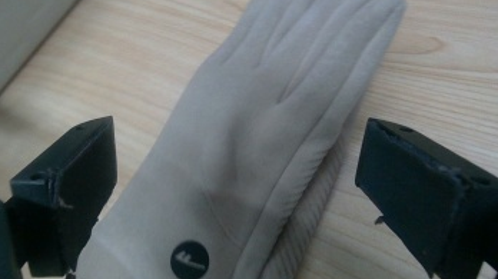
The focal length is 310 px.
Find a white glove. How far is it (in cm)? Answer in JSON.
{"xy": [186, 233], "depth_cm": 12.7}
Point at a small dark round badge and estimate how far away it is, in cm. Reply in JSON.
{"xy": [189, 261], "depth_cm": 12.2}
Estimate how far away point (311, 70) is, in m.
0.15
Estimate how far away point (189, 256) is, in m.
0.12
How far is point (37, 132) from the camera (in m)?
0.22
